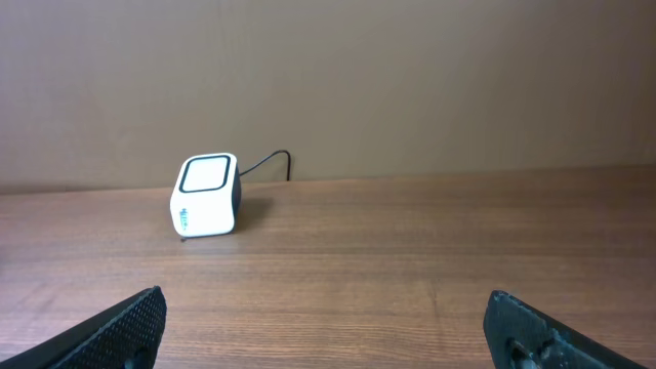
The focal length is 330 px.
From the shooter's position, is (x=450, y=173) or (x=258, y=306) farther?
(x=450, y=173)

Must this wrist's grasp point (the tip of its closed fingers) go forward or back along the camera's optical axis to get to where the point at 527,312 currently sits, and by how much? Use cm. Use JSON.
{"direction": "back", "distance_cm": 1.8}

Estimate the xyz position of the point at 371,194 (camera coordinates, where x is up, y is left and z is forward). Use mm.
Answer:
(-19, -79, 564)

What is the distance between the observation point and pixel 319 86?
56.5cm

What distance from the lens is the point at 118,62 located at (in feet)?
1.893

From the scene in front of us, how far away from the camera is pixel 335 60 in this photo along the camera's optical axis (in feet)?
1.789

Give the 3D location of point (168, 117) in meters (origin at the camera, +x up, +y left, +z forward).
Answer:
(0.122, 0.289, 0.613)

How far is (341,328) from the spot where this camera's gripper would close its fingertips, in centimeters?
24.6

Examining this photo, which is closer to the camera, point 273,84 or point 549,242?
point 549,242

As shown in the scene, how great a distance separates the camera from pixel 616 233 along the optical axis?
412 mm

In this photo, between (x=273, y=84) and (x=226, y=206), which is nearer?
(x=226, y=206)

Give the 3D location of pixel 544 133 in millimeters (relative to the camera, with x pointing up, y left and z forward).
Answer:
(85, -378, 567)

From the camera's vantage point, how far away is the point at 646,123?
1.790ft

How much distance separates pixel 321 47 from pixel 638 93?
1.681ft

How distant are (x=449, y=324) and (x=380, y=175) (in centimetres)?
34.8

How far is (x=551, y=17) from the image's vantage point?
1.614ft

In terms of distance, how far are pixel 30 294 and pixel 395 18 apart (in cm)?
61.9

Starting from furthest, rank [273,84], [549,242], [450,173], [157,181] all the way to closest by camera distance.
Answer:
[157,181] > [450,173] > [273,84] > [549,242]

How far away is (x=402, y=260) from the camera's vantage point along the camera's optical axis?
40.1cm

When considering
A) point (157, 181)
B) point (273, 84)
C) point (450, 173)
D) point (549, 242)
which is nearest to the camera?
point (549, 242)

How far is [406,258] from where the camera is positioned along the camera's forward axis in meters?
0.404

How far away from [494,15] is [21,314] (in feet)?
2.401

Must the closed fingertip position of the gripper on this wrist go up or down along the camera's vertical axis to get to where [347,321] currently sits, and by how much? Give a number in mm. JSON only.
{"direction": "down", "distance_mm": 100}

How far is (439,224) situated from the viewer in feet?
1.519

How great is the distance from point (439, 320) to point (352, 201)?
26.1cm

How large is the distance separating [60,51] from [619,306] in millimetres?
862

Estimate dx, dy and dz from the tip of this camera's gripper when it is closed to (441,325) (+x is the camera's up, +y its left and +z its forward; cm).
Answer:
(-9.8, -10.9, 21.5)
